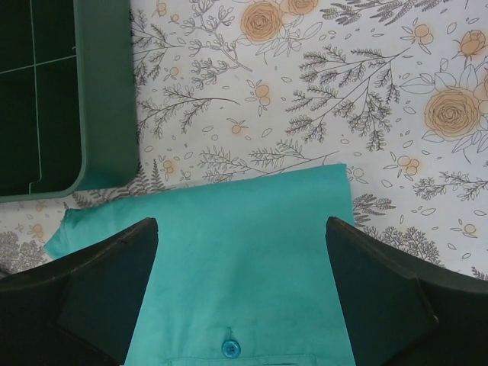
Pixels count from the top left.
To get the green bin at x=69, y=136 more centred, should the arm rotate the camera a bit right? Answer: no
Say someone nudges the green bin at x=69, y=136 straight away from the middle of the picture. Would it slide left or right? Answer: left
